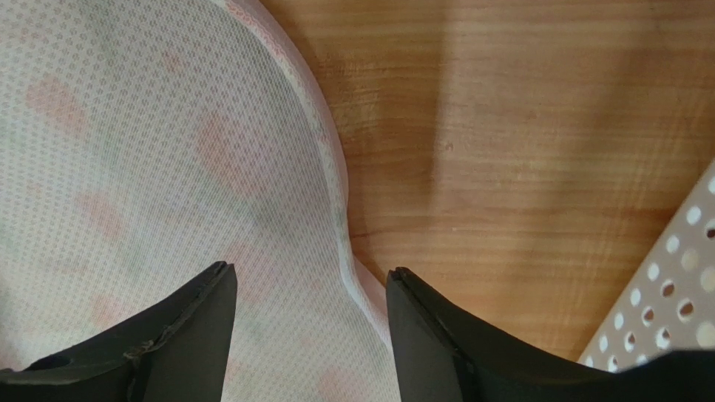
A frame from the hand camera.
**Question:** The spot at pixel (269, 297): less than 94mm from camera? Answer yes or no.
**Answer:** No.

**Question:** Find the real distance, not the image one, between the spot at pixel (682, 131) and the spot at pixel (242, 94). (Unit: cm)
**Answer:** 14.9

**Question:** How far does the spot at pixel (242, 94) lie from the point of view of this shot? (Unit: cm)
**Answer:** 16.3

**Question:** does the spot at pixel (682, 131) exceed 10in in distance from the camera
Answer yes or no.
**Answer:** No.

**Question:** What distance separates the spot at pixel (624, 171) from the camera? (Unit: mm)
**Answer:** 176

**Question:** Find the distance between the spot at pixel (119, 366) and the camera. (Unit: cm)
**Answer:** 6.5

